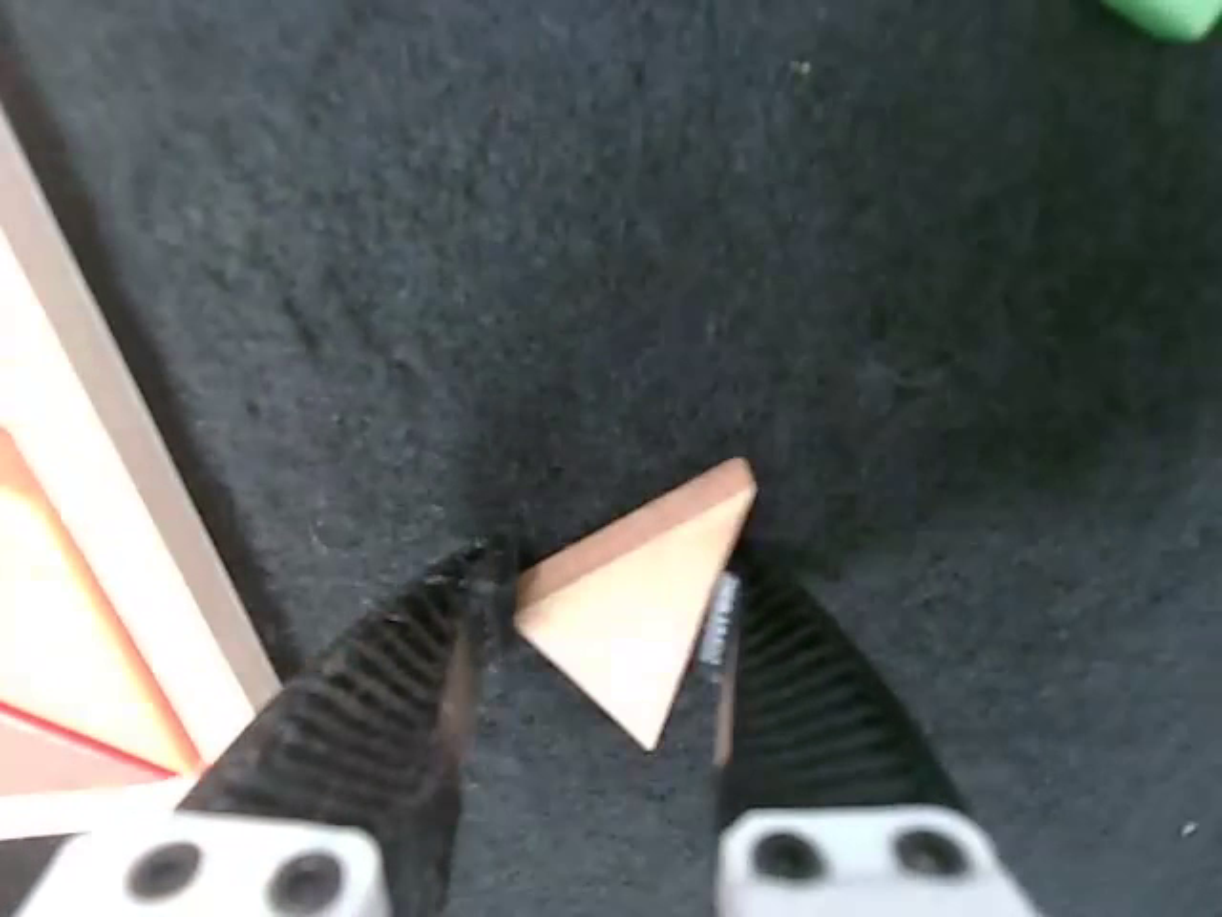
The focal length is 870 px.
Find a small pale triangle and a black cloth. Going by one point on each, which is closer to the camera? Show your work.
Small pale triangle: at (631, 612), depth ≈ 11.1 cm
Black cloth: at (573, 232), depth ≈ 8.8 cm
Comparison: 8.8 < 11.1
Closer to the camera: black cloth
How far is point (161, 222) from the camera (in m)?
0.088
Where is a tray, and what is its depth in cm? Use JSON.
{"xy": [117, 440], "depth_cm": 9.5}
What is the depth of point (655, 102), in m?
0.082
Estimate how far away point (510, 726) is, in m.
0.130
